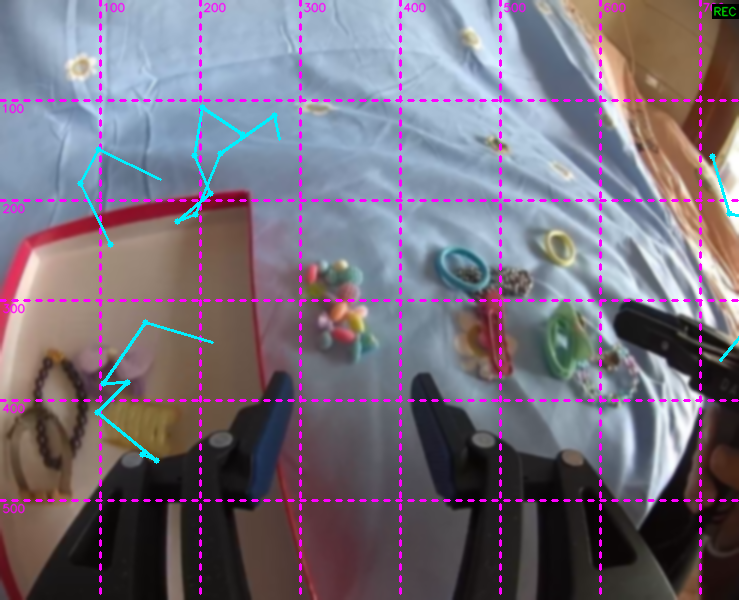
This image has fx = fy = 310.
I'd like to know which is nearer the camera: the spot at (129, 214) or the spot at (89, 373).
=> spot at (89, 373)
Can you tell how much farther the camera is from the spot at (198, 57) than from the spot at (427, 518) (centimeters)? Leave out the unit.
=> 14.2
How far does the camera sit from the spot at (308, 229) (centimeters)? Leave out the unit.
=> 22.0
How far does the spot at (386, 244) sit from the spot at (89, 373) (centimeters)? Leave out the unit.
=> 21.3
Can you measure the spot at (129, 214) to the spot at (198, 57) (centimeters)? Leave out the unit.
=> 27.1
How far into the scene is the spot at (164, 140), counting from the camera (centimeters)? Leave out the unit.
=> 24.6
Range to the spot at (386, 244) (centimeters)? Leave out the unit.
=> 22.1
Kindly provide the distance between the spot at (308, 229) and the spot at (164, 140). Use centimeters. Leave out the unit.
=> 20.7
